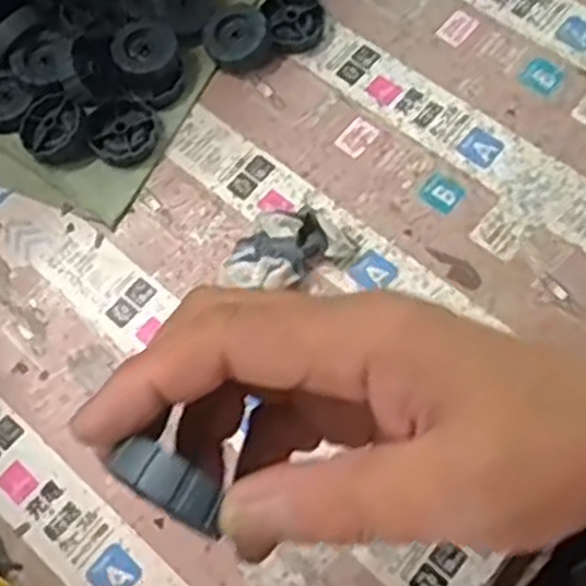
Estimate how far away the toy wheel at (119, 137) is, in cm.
46.6
